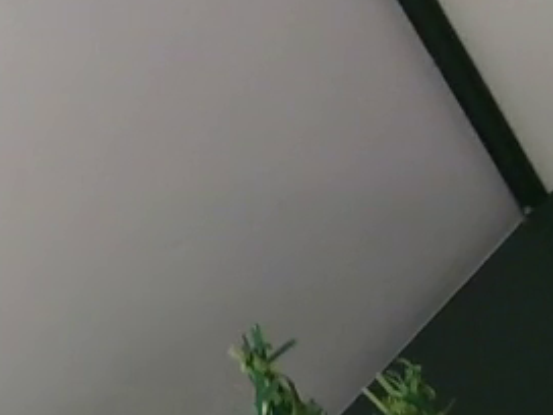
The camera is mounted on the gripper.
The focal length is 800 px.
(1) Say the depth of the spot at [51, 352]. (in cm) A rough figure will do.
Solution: 79 cm.
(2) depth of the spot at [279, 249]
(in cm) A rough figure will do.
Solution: I'd say 90 cm.
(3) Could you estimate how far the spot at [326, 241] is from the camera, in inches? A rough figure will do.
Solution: 37 in from the camera.
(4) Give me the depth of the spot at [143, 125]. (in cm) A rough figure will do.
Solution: That's 80 cm.
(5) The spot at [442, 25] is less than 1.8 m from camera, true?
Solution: yes
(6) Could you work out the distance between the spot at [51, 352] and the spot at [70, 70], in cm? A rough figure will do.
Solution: 29 cm
